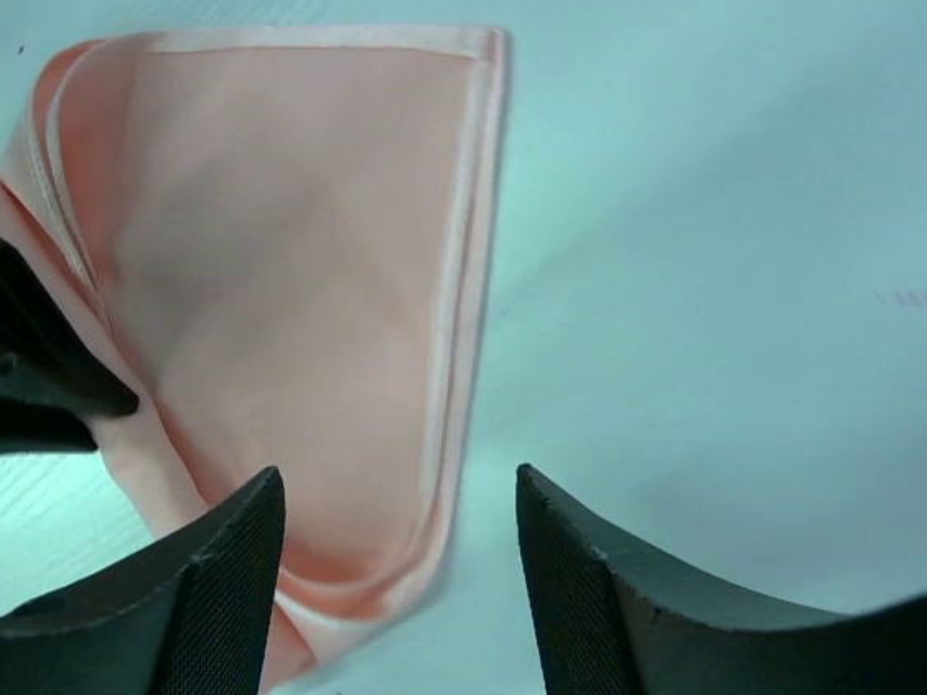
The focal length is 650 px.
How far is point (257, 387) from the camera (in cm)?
25.8
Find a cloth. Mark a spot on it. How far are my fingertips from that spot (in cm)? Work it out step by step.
Where the fingertips would meet: at (397, 487), depth: about 14.9 cm
Cloth: at (252, 209), depth: about 24.7 cm
Ahead = object depth - fingertip depth = 24.7 - 14.9 = 9.8 cm
Right of the fingertips: about -5.7 cm
Down from the fingertips: about -9.2 cm
Distance = sqrt(ahead^2 + right^2 + down^2) = sqrt(9.8^2 + (-5.7)^2 + (-9.2)^2) = 14.6 cm
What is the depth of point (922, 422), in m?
0.188
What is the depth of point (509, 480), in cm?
23.0
